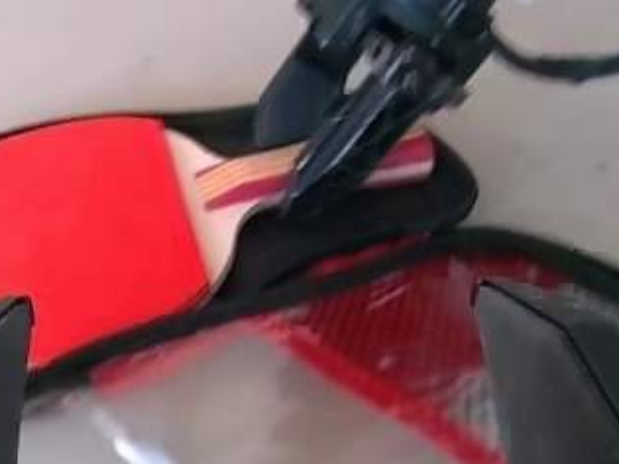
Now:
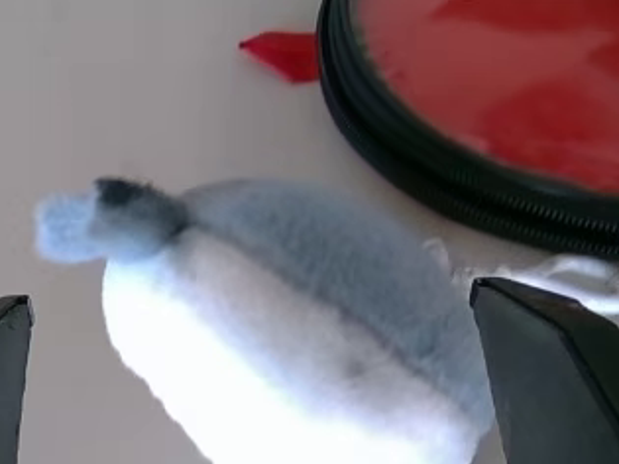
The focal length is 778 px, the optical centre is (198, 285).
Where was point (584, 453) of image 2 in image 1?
on the gripper
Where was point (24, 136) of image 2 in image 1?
out of view
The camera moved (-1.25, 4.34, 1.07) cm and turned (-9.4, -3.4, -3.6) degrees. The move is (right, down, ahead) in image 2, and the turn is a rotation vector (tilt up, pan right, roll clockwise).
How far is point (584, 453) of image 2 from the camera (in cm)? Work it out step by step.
In image 1: it moves with the camera, so can't triangulate
Depth by eye ≈ 8.7 cm
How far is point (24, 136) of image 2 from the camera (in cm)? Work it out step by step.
In image 1: out of view, so can't triangulate
Depth by eye ≈ 27.6 cm
